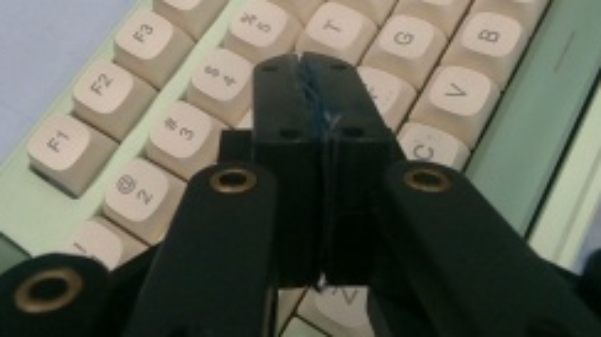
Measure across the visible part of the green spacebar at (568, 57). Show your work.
Physical size ~ 1.6 cm
Edge pixels: (534, 40), (596, 71)
Size in the image = sqrt((596 - 534)**2 + (71 - 40)**2) = 69 px
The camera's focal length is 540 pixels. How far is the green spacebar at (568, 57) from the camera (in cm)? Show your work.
Distance from the camera = focal length * physical size / size in the image = 540 * 1.6 / 69 = 12.5 cm
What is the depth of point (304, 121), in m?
0.09
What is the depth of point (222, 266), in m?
0.06
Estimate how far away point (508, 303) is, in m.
0.06
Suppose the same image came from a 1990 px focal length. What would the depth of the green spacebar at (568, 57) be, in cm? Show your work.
Distance from the camera = focal length * physical size / size in the image = 1990 * 1.6 / 69 = 46.1 cm
